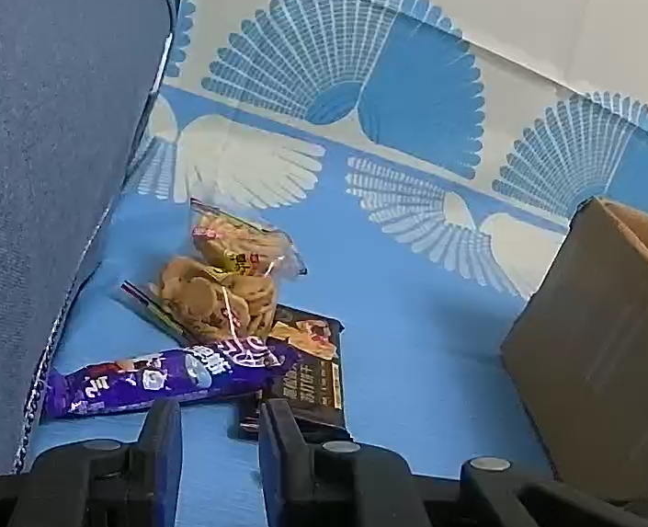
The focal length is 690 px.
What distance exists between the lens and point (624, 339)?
35.9cm

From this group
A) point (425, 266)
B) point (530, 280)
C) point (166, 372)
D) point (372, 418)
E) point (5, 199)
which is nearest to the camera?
point (5, 199)

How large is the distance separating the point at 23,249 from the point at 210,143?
1.471ft

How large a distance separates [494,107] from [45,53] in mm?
521

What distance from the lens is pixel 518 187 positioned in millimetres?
699

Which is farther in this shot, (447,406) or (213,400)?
(447,406)

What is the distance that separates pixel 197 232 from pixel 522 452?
0.761 ft

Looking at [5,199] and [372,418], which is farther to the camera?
[372,418]

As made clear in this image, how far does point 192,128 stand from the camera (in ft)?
2.010

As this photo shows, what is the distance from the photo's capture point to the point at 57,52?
0.248 m

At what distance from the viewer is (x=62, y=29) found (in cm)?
27.1

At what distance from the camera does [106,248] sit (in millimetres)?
425

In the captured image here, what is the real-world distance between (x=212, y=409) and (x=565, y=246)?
25.9 centimetres

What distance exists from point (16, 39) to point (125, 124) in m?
0.130

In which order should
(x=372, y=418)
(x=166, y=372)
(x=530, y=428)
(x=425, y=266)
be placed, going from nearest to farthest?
(x=166, y=372)
(x=372, y=418)
(x=530, y=428)
(x=425, y=266)

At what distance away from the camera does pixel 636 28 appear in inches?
26.66

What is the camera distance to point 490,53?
0.653 m

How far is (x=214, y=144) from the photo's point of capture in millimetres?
607

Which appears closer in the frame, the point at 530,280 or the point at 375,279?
the point at 375,279

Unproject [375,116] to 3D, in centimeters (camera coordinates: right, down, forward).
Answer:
(5.1, -14.1, 65.0)

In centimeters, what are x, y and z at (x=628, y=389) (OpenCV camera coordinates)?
(16.8, 6.8, 34.4)

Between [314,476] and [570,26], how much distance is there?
0.678m

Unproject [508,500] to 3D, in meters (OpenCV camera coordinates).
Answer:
(0.026, 0.032, 0.087)
